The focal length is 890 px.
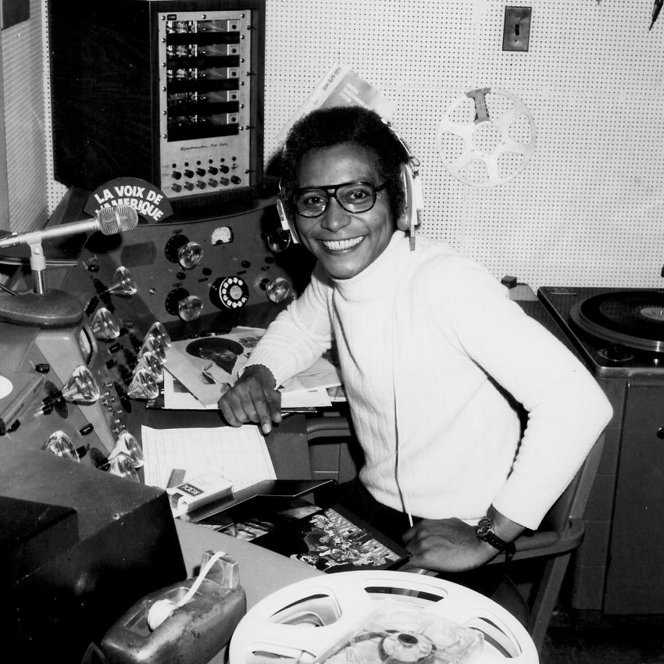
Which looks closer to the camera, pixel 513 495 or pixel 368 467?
pixel 513 495

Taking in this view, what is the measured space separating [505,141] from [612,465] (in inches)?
39.4

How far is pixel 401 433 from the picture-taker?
5.99 feet

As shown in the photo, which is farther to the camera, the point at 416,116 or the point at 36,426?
the point at 416,116

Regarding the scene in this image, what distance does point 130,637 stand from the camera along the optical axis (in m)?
0.94

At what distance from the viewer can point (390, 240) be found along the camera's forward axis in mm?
1792

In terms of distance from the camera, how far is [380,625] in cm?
96

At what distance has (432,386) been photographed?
1760 millimetres

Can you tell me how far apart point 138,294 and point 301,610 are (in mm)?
1217

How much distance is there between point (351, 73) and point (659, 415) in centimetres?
129

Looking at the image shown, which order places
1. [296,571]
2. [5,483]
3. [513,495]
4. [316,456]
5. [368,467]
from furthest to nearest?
[316,456]
[368,467]
[513,495]
[296,571]
[5,483]

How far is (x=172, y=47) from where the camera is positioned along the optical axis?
2.08 m

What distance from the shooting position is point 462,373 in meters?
1.75

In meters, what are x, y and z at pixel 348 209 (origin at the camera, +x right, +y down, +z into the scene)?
(0.03, -0.23, 1.70)

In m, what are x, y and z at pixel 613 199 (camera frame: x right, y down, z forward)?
(0.87, -0.41, 2.74)

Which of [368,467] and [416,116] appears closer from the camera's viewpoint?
[368,467]

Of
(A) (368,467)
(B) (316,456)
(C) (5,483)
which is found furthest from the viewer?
(B) (316,456)

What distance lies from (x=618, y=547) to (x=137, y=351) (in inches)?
54.7

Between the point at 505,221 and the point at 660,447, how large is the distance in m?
0.84

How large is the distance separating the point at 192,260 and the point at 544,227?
1173 millimetres

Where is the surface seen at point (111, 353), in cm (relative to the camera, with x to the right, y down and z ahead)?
(-45, 4, 185)

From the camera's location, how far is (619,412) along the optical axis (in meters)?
2.31

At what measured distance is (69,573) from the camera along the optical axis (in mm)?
890
